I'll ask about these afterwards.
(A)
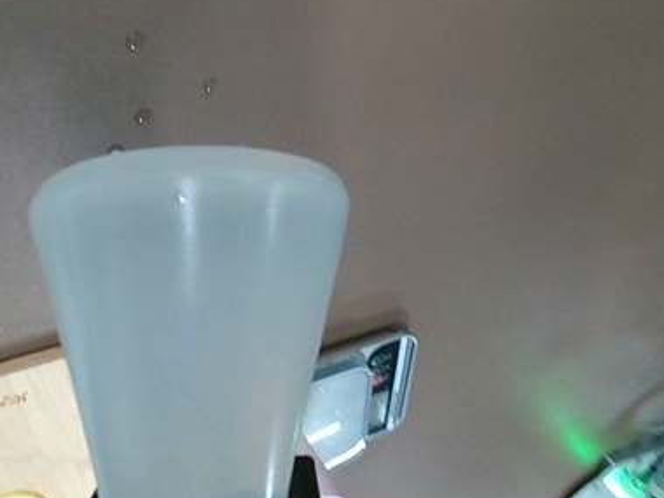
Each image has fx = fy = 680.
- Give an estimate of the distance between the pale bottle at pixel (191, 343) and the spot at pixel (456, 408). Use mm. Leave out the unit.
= 705
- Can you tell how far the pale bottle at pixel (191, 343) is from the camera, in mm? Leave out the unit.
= 121
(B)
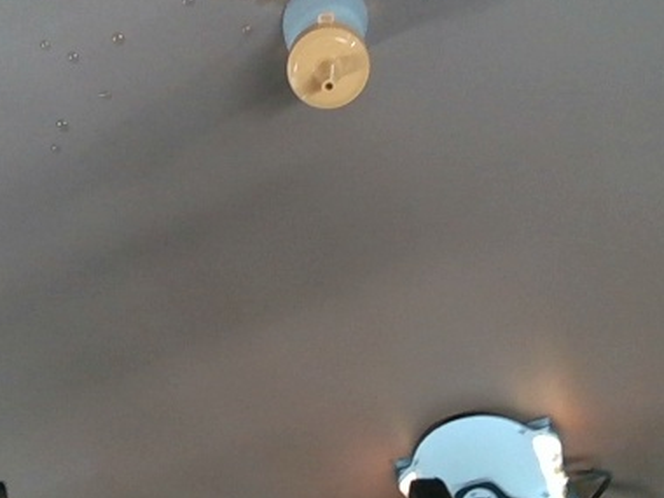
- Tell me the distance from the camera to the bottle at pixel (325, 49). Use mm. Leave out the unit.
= 431
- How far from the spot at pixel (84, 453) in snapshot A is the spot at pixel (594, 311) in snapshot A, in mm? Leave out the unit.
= 559
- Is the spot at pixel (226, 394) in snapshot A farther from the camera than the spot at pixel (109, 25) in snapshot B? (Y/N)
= N
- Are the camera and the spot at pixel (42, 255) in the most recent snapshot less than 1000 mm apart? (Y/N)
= Y
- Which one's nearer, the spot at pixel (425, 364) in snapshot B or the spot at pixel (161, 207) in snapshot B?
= spot at pixel (161, 207) in snapshot B
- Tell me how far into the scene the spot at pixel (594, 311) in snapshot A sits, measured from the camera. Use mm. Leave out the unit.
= 783
